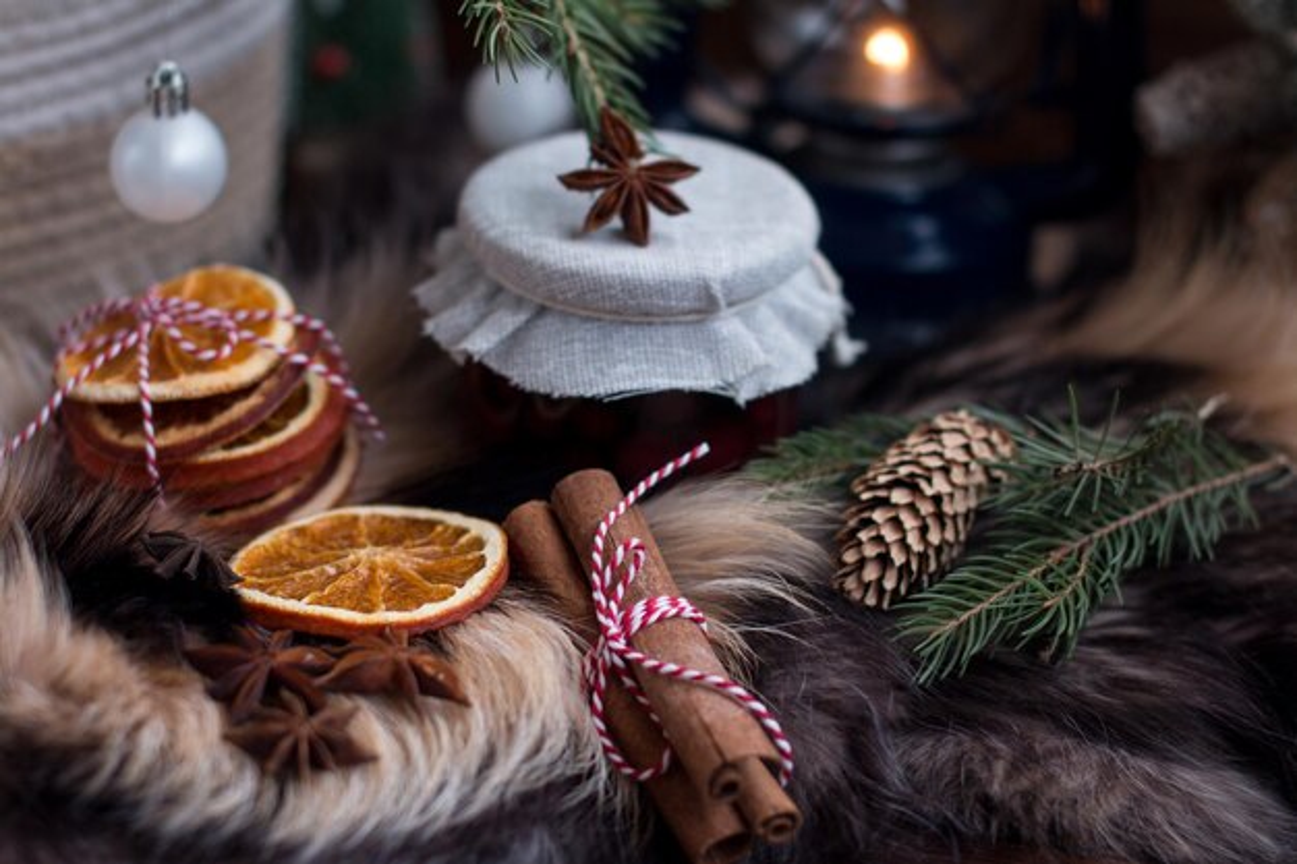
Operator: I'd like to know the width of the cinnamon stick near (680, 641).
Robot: That'd be about 1.6 centimeters.
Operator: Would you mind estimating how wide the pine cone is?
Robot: 2.7 centimeters
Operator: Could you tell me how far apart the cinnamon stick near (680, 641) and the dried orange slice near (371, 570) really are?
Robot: Best guess: 7.2 centimeters.
